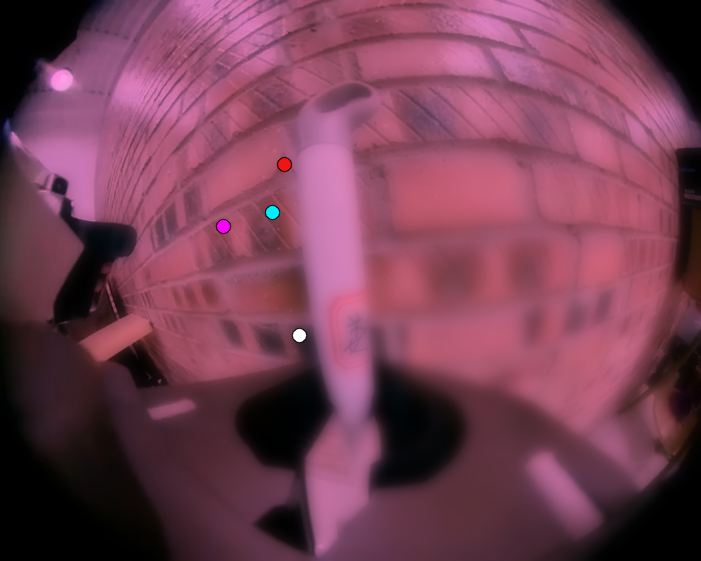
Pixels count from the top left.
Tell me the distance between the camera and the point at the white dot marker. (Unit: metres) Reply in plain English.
The camera sees the point at the white dot marker at a depth of 0.159 metres.
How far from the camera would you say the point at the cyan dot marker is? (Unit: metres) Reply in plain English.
The z-distance from the camera to the point at the cyan dot marker is 0.125 metres.
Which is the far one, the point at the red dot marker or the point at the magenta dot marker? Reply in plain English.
Of the point at the red dot marker and the point at the magenta dot marker, the one farther from the camera is the point at the magenta dot marker.
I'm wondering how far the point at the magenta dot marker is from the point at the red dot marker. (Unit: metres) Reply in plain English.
distance from the point at the red dot marker to the point at the magenta dot marker is roughly 0.091 metres
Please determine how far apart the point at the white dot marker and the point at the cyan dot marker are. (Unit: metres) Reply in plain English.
The distance from the point at the white dot marker to the point at the cyan dot marker is 0.120 metres.
